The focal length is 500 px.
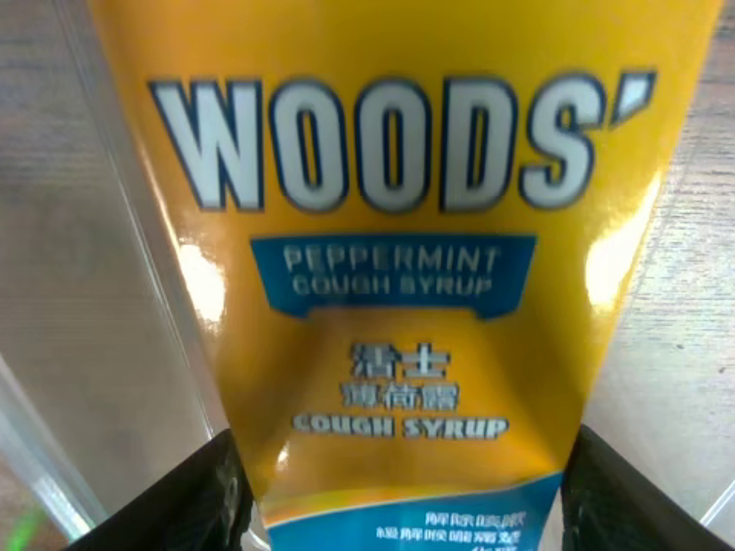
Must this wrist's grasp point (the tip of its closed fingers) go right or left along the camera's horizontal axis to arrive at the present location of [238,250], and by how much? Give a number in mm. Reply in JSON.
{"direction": "left", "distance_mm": 18}

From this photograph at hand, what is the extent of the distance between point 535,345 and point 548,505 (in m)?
0.038

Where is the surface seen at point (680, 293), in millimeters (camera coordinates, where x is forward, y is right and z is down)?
(163, 106, 6)

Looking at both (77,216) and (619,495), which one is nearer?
(619,495)

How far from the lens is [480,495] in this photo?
0.275ft

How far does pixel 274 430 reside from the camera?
7.8cm

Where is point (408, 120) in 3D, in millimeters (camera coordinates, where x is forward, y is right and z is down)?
(50, 4, -16)

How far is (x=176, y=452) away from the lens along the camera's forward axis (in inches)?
9.01

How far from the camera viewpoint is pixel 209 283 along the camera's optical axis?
0.062 m

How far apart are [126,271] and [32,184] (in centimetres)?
3.7

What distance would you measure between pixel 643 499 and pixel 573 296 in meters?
0.030

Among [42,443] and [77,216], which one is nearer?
[77,216]

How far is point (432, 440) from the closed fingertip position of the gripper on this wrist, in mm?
22

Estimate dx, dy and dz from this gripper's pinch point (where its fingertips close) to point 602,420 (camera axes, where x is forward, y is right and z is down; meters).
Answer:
(0.109, 0.096, 0.026)

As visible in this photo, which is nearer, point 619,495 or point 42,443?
point 619,495

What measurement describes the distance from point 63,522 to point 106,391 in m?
0.126

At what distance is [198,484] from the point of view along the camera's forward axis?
7.4 cm

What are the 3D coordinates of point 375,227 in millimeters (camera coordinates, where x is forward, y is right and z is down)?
(56, 1, -5)

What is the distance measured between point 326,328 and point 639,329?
5.91 inches

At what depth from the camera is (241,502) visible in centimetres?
9.2

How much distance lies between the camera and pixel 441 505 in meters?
0.086

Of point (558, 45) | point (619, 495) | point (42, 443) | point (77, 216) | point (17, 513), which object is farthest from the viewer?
point (17, 513)

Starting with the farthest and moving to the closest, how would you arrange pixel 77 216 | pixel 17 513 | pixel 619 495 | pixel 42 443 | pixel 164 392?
pixel 17 513 → pixel 42 443 → pixel 164 392 → pixel 77 216 → pixel 619 495

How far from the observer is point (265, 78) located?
0.159ft

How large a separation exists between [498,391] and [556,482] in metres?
0.025

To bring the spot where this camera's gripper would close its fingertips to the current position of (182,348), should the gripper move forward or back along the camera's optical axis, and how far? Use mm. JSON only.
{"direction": "forward", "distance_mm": 93}

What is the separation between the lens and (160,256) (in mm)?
163
